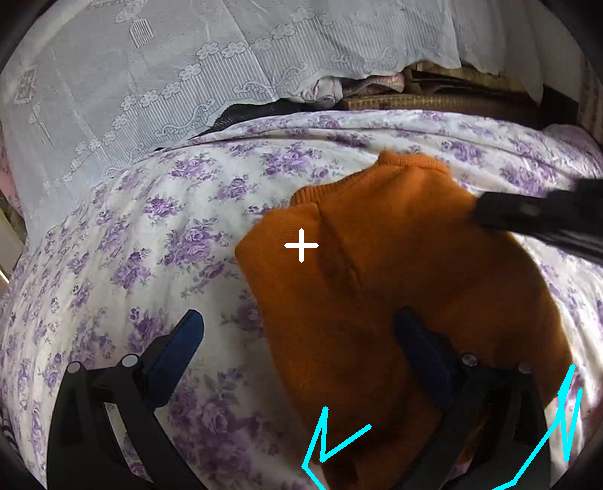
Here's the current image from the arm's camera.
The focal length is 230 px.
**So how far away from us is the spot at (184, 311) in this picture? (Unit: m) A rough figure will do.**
0.15 metres.

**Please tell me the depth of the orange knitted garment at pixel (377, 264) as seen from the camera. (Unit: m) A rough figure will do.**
0.12 metres.

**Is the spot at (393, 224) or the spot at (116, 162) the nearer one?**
The spot at (393, 224).

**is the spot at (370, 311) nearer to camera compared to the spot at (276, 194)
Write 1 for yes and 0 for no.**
1

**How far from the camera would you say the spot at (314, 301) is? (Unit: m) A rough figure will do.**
0.12 metres.

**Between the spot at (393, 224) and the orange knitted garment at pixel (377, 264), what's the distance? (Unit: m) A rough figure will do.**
0.03 metres.

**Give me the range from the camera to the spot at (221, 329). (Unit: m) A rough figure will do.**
0.14 metres.

